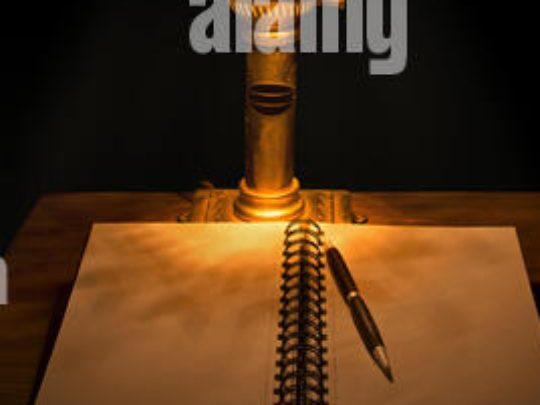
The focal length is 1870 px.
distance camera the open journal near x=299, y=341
131.5 cm
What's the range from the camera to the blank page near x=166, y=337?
134.0 cm
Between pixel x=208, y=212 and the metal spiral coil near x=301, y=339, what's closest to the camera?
the metal spiral coil near x=301, y=339
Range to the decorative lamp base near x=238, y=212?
153.7 cm
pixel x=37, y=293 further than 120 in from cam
no
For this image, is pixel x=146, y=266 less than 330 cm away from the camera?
yes
